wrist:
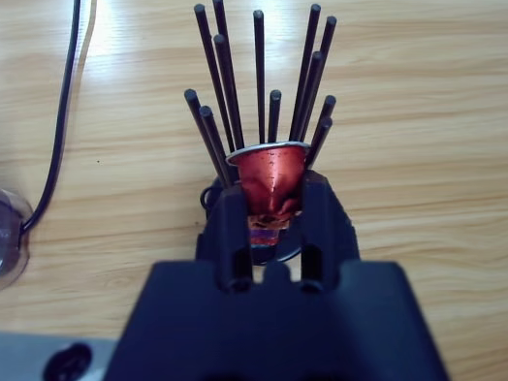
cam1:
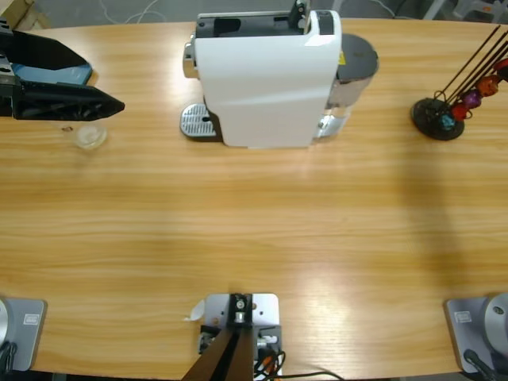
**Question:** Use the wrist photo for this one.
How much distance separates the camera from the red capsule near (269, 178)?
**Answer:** 4.4 inches or so.

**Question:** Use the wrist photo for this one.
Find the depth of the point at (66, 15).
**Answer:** The camera is 14.1 inches from the point at (66, 15).

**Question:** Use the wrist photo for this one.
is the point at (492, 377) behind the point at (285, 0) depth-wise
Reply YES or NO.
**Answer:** NO

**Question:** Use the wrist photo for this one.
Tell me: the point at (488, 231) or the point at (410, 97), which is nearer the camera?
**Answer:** I'd say the point at (488, 231).

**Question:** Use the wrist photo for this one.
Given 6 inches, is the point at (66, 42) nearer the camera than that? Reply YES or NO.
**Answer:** NO

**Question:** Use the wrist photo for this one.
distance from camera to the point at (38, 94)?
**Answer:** Estimated at 12.8 inches.

